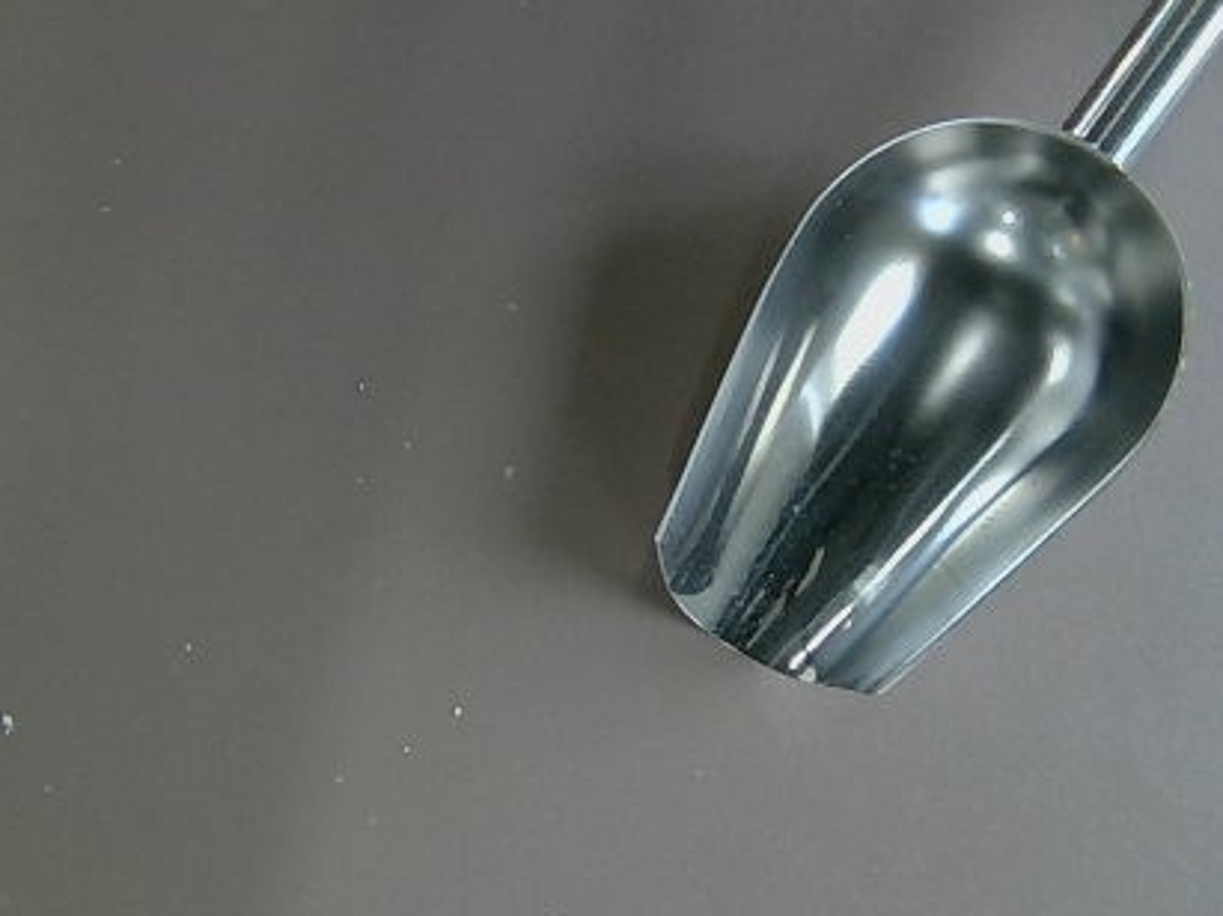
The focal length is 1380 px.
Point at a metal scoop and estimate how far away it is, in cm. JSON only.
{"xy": [941, 402], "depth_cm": 33.8}
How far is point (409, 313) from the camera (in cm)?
35.2
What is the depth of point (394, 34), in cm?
35.0
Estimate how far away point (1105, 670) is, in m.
0.365
